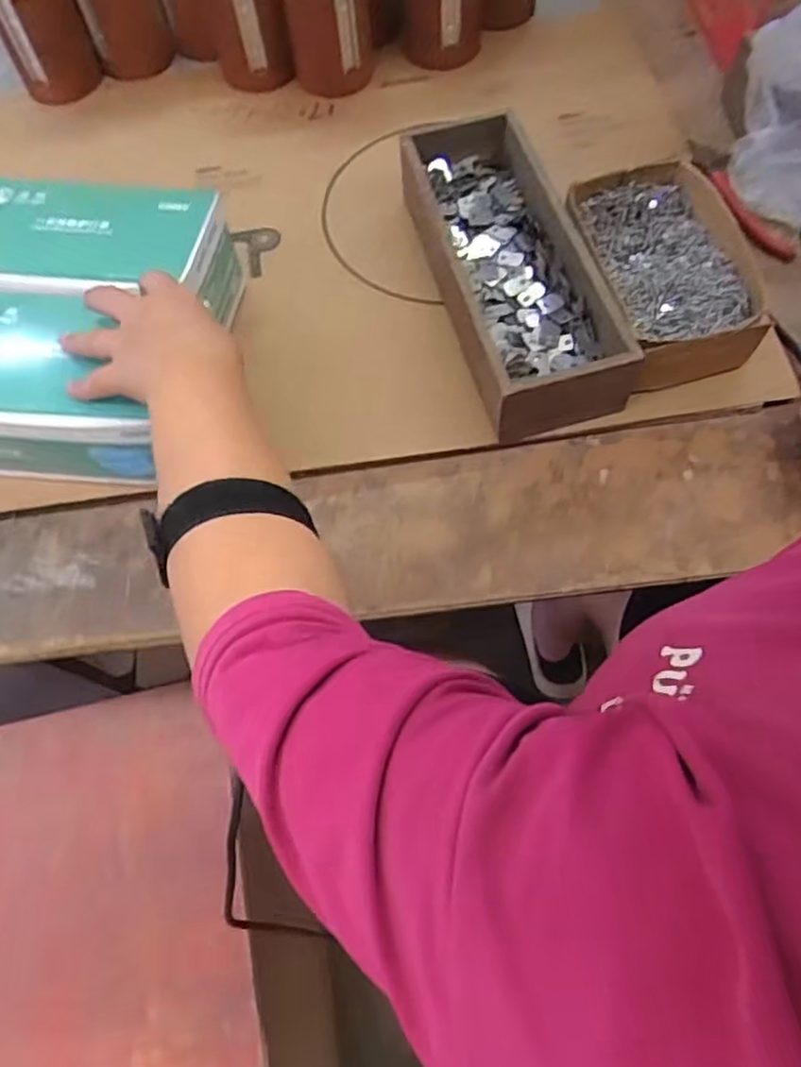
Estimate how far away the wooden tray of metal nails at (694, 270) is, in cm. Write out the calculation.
Edges: (636, 168), (714, 376)
Actual span ~ 17.7 cm
Span in the image = sqrt((714 - 636)**2 + (376 - 168)**2) = 222 px
Focal length ~ 690 px
Distance from the camera = focal length * actual span / span in the image = 690 * 17.7 / 222 = 55.0 cm
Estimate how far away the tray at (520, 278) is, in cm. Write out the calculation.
Edges: (462, 121), (582, 422)
Actual span ~ 25.9 cm
Span in the image = sqrt((582 - 462)**2 + (422 - 121)**2) = 324 px
Distance from the camera = focal length * actual span / span in the image = 690 * 25.9 / 324 = 55.2 cm
